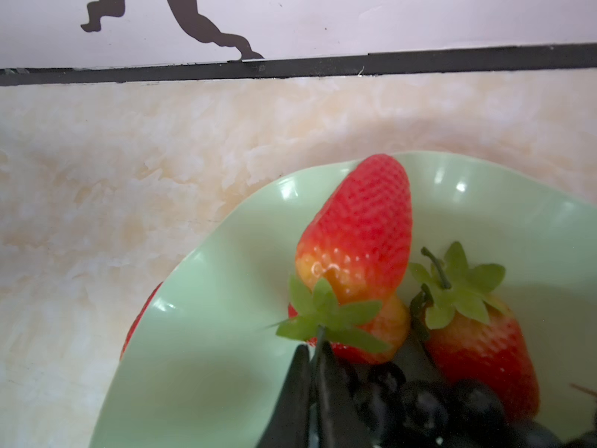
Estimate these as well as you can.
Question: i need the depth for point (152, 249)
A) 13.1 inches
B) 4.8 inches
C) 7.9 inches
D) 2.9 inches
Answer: C)

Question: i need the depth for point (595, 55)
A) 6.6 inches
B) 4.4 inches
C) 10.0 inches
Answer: A)

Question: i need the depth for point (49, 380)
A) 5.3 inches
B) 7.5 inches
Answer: B)

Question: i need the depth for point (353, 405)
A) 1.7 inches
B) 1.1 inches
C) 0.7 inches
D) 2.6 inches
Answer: D)

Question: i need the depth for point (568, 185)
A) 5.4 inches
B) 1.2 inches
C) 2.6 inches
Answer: A)

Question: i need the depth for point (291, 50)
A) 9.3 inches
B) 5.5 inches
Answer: A)

